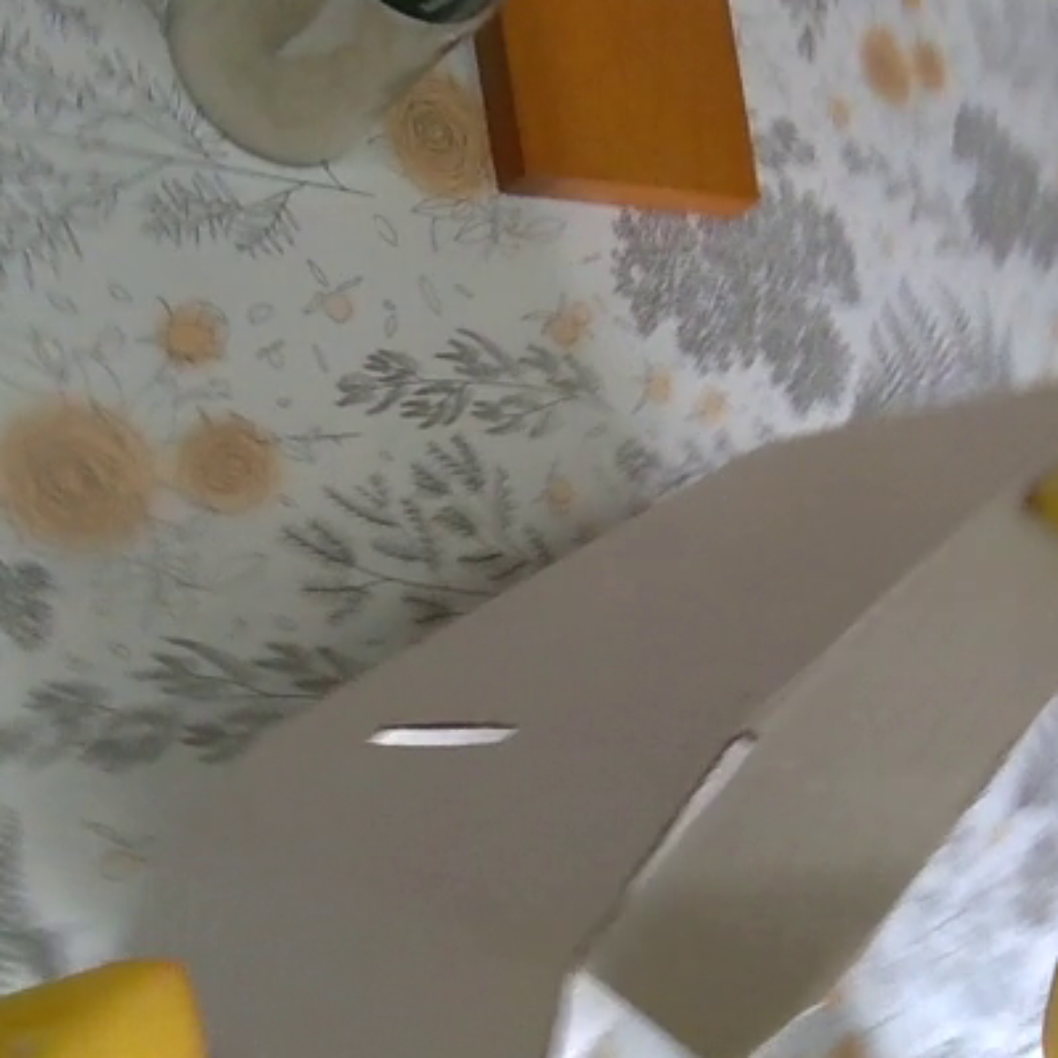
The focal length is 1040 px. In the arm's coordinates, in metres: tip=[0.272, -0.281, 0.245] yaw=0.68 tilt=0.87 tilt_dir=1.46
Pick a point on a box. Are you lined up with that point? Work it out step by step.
Box: at (542, 810)
Going straight down, the gripper lands at: (508, 971)
Error right in the image ≈ 0.021 m
Error up in the image ≈ 0.015 m
Image right, in the arm's axes = (cos(yaw), sin(yaw)) = (cos(0.68), sin(0.68)) = (0.778, 0.629)
Image up, in the arm's axes = (-sin(yaw), cos(yaw)) = (-0.629, 0.778)
Move = error right × image right + error up × image up = 0.021 × (0.778, 0.629) + 0.015 × (-0.629, 0.778) = (0.007, 0.025) m
New position = tip + move = (0.272, -0.281) + (0.007, 0.025) = (0.279, -0.256) m
Distance to move = √(0.007² + 0.025²) = 0.026 m
Lined up (within 0.02 m)? 0.026 ≥ 0.02, so no
